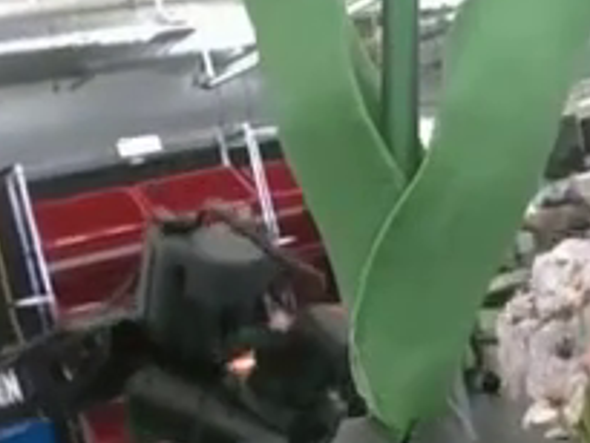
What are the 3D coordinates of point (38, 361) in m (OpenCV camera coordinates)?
(-0.161, 0.088, 0.580)

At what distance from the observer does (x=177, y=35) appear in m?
4.747

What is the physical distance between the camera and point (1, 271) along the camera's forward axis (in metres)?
4.216

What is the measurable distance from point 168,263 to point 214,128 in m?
4.346

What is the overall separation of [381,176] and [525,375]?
1.126ft

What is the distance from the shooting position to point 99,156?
14.408 ft

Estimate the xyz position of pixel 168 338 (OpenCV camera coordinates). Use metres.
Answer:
(-0.073, 0.068, 0.536)

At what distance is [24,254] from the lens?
162.36 inches

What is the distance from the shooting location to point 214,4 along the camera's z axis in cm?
476.3

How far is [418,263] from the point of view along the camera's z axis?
3.99 inches

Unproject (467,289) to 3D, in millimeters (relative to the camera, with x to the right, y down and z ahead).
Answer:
(19, 8, 101)

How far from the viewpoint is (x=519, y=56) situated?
9.9 centimetres

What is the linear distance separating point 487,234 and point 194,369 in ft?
1.489

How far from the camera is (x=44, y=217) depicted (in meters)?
4.119

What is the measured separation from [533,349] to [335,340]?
13.1 cm

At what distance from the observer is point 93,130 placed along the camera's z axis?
15.136 feet
